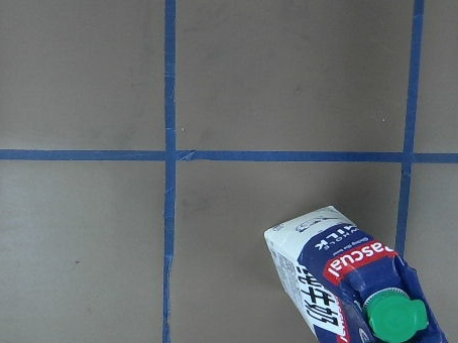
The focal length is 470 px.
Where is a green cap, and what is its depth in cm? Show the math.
Position in the image: (395, 316)
Edges: (370, 323), (424, 305)
Size in the image = √((424 - 370)² + (323 - 305)²) = 57 px
True size ≈ 3.5 cm
Depth = focal length · true size / size in the image = 470 · 3.5 / 57 = 28.9 cm
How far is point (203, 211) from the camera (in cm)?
47.2
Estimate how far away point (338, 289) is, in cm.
30.6
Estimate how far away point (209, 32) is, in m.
0.445
